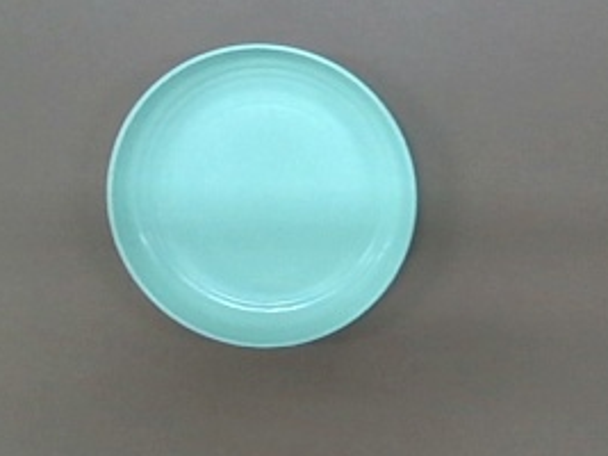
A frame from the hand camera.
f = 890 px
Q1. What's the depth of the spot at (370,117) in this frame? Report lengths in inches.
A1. 22.1 inches

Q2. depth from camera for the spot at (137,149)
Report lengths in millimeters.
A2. 573 millimeters

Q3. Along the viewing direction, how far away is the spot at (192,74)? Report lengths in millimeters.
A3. 558 millimeters

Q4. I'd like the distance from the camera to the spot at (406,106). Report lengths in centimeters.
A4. 57.1 centimeters

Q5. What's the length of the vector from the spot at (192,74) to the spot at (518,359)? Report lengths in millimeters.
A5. 291 millimeters

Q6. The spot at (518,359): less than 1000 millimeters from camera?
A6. yes

